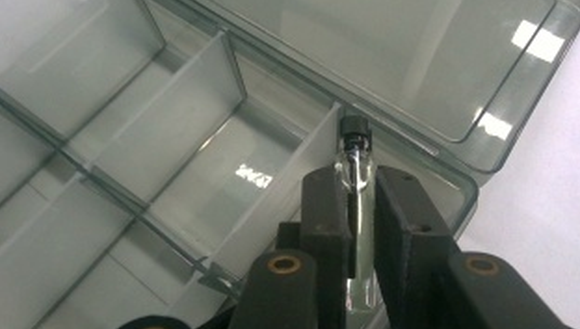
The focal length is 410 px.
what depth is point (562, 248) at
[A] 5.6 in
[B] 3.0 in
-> [A]
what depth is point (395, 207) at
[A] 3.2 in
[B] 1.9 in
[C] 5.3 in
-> [A]
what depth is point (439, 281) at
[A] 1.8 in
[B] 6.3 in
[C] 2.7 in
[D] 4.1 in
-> [C]
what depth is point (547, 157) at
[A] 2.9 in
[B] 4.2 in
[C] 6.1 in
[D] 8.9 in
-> [C]
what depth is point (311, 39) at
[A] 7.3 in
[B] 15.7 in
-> [A]
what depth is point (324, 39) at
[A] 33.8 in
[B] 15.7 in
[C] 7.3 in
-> [C]
